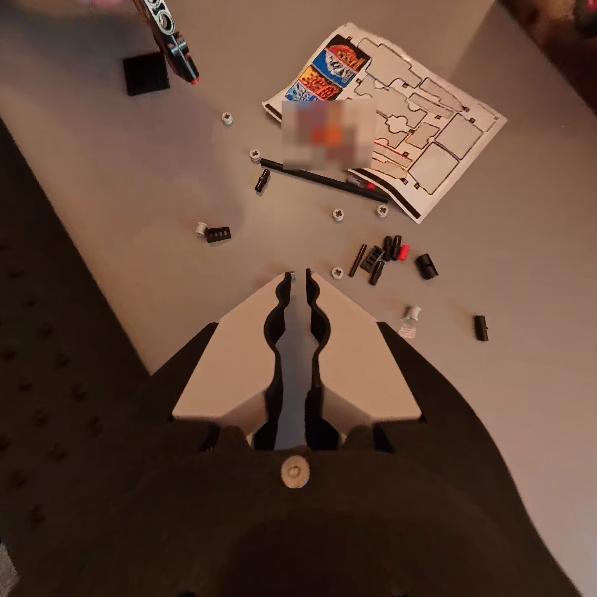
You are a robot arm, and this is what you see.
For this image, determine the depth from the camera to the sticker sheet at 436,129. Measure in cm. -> 18.1 centimetres
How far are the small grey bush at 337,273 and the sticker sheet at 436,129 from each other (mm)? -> 129 millimetres
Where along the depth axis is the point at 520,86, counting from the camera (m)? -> 0.186 metres
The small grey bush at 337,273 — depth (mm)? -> 168 millimetres
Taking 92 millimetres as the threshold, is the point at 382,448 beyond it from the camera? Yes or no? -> No
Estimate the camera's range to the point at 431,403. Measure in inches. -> 2.6 inches
